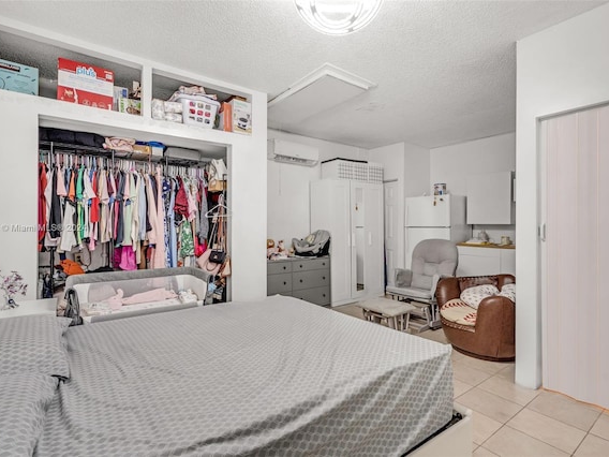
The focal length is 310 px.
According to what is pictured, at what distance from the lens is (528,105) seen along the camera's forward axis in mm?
2375

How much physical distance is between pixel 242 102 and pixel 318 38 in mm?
1121

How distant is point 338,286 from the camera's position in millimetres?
4675

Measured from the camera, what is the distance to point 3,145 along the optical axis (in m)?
2.05

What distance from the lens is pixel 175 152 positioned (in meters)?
3.08

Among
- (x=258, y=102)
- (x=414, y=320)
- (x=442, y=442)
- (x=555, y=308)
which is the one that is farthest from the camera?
(x=414, y=320)

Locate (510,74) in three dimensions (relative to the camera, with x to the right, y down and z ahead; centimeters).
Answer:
(192, -143, 298)

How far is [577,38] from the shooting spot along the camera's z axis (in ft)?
7.08

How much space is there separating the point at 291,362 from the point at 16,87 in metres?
2.69

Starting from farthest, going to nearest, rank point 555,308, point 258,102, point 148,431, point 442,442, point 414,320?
1. point 414,320
2. point 258,102
3. point 555,308
4. point 442,442
5. point 148,431

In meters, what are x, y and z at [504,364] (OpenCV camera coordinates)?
(1.77, 1.21, 2.85)

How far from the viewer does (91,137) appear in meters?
2.62

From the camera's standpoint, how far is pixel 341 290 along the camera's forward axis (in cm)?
472

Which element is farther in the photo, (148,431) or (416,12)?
(416,12)

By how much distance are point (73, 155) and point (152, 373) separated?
245cm

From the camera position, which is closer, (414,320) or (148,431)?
(148,431)

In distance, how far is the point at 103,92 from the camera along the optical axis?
243 cm

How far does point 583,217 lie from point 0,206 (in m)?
3.94

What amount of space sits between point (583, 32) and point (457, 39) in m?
0.75

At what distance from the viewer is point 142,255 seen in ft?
9.67

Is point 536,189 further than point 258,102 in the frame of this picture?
No

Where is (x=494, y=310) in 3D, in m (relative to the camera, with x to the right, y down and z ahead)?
(1.66, 0.72, 2.79)

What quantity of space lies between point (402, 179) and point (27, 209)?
488cm
